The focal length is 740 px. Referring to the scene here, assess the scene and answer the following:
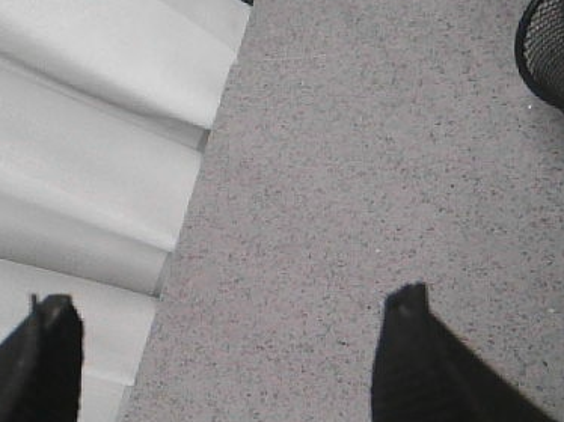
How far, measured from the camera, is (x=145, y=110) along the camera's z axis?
0.625 meters

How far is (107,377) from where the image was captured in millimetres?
587

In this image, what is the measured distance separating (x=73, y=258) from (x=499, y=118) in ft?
1.091

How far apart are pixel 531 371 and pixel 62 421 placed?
36.9 centimetres

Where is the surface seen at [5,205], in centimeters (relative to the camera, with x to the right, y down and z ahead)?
(-19.9, -0.3, 52.6)

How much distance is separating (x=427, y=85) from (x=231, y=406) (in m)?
0.266

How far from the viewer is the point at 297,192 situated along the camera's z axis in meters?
0.571

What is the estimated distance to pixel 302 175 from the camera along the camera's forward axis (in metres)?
0.574

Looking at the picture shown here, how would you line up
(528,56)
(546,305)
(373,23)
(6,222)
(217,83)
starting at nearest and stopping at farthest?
(528,56) → (546,305) → (6,222) → (373,23) → (217,83)

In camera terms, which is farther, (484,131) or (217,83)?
(217,83)

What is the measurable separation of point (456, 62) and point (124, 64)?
10.09 inches

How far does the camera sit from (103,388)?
59.1 centimetres

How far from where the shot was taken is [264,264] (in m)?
0.566

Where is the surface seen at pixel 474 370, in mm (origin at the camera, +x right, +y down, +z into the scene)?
(23, 19, 94)

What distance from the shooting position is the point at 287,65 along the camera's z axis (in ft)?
2.049

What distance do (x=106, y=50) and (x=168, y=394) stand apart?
0.270 metres

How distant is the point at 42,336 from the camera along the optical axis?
0.095m

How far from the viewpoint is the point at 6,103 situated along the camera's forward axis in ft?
1.656

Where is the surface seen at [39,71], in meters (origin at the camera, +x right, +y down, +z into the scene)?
(-0.186, -0.107, 0.556)

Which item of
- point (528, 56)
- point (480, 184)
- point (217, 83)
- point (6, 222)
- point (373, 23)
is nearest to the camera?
point (528, 56)

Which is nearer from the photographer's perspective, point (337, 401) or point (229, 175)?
point (337, 401)

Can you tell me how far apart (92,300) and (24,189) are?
107 millimetres

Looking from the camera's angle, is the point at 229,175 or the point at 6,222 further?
the point at 229,175
